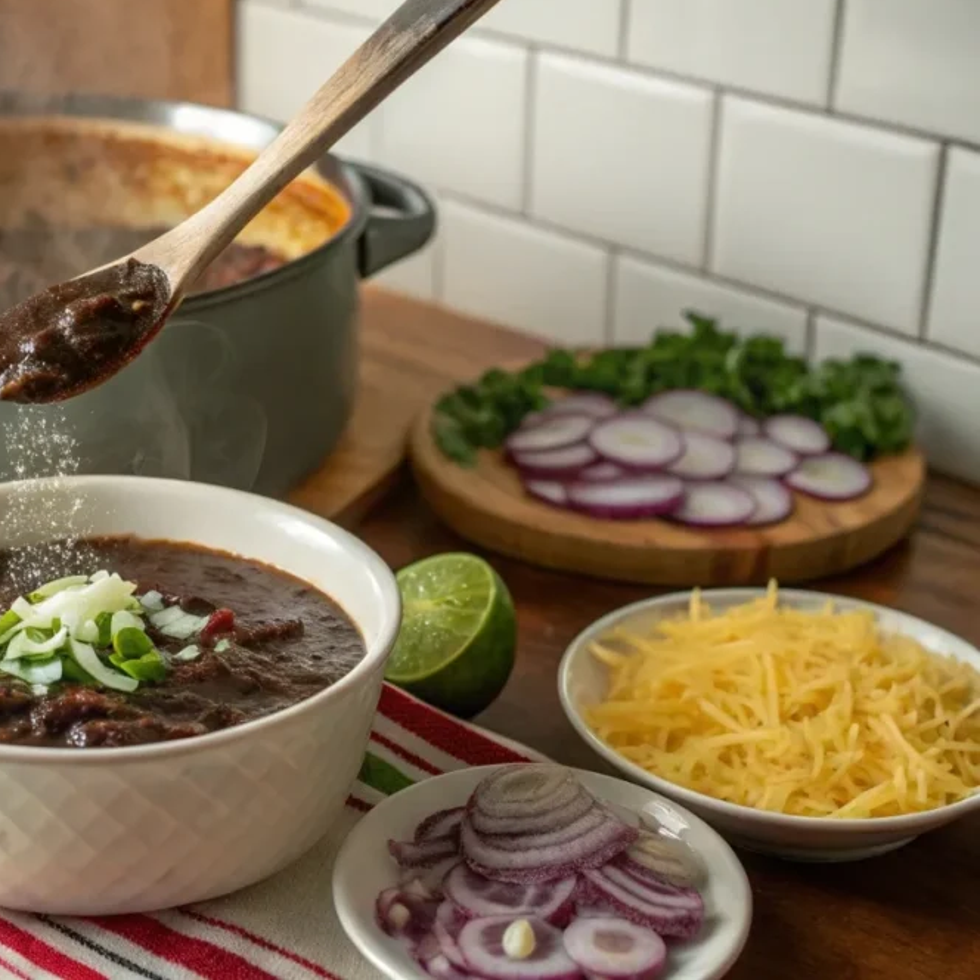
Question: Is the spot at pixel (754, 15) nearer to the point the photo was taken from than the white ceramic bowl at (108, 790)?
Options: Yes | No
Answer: No

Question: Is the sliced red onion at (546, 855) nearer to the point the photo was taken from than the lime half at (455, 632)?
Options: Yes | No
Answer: Yes

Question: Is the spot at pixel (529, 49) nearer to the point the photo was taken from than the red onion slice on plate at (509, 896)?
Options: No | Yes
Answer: No

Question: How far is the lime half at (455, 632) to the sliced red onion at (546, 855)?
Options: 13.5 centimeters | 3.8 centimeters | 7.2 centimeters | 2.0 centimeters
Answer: 13.5 centimeters

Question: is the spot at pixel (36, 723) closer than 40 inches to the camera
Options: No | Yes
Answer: Yes

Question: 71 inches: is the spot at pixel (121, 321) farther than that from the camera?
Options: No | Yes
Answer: No

